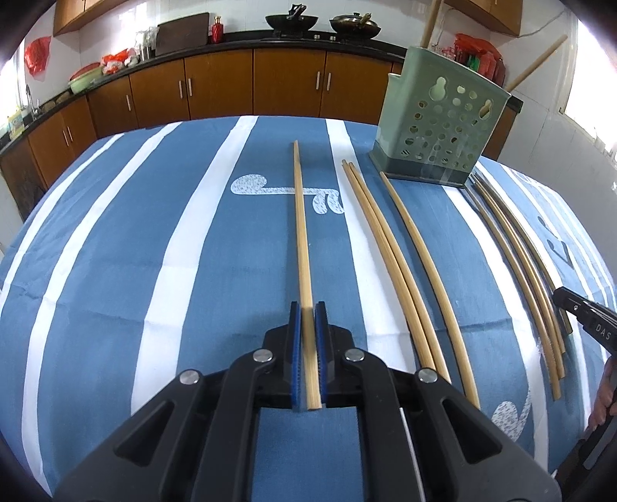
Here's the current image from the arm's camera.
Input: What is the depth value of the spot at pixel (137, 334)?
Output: Depth: 0.108 meters.
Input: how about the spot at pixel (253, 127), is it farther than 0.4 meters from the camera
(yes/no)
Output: no
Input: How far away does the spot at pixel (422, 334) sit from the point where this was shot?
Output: 0.121 meters or so.
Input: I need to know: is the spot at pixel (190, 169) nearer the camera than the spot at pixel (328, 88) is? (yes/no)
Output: yes
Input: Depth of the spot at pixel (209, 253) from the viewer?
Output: Around 0.152 meters.
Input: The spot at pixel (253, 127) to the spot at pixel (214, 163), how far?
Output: About 0.105 meters.
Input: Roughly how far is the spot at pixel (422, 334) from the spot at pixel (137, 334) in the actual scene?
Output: About 0.169 meters.
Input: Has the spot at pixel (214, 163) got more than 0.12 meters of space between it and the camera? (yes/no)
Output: yes
